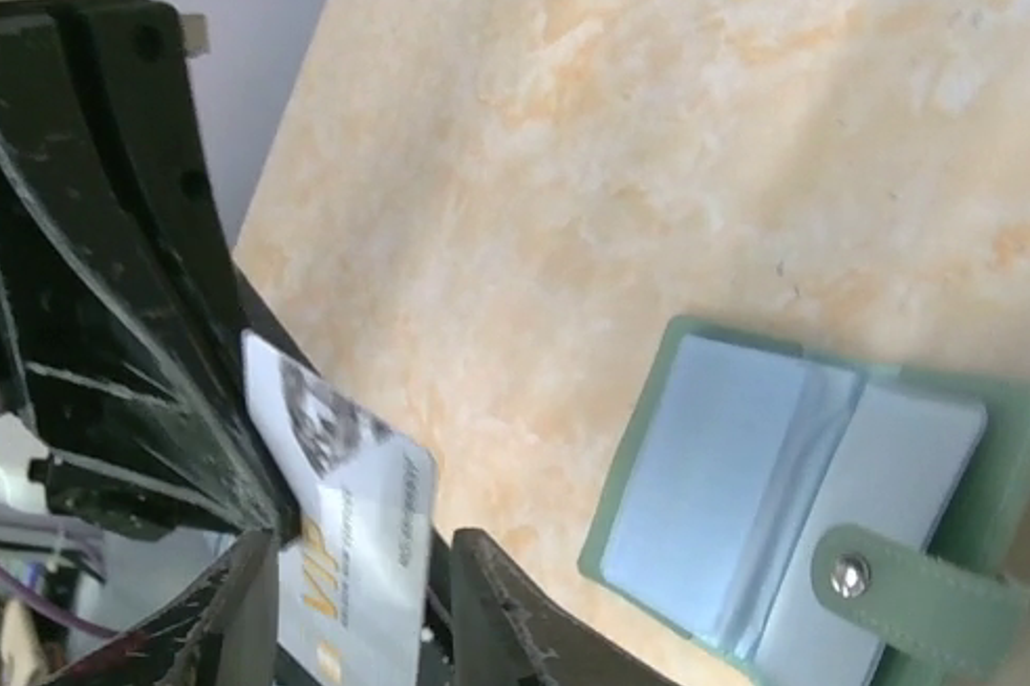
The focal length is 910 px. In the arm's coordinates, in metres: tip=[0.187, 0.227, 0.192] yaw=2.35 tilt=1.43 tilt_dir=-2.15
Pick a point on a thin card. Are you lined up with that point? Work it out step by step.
Thin card: at (359, 470)
Where the gripper would land if lowered straight down: (846, 645)
Error right in the image ~ -0.011 m
Error up in the image ~ 0.018 m
Image right, in the arm's axes = (cos(yaw), sin(yaw)) = (cos(2.35), sin(2.35)) = (-0.703, 0.711)
Image up, in the arm's axes = (-sin(yaw), cos(yaw)) = (-0.711, -0.703)
Move = error right * image right + error up * image up = -0.011 * (-0.703, 0.711) + 0.018 * (-0.711, -0.703) = (-0.005, -0.020) m
Goal = tip + move = (0.187, 0.227) + (-0.005, -0.020) = (0.182, 0.207) m
Distance to move = sqrt((-0.005)**2 + (-0.020)**2) = 0.021 m
Lined up (within 0.02 m)? 0.021 >= 0.02, so no
